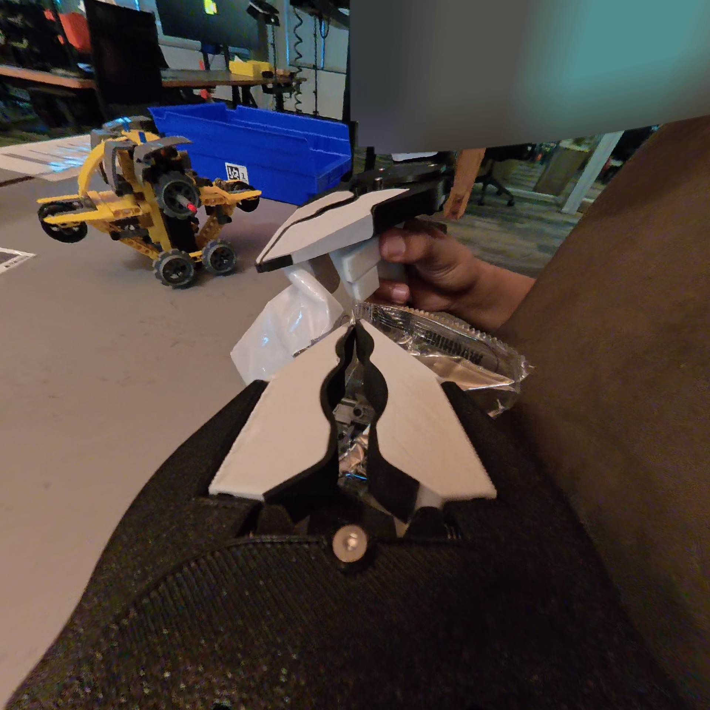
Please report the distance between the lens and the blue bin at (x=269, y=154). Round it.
The camera sees the blue bin at (x=269, y=154) at a depth of 0.48 m.

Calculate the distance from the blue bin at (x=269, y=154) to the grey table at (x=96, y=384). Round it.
From the blue bin at (x=269, y=154) to the grey table at (x=96, y=384) it is 0.44 m.

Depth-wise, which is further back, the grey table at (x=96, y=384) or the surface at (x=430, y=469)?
Ranking the grey table at (x=96, y=384) and the surface at (x=430, y=469) by depth, the farther comes out as the grey table at (x=96, y=384).

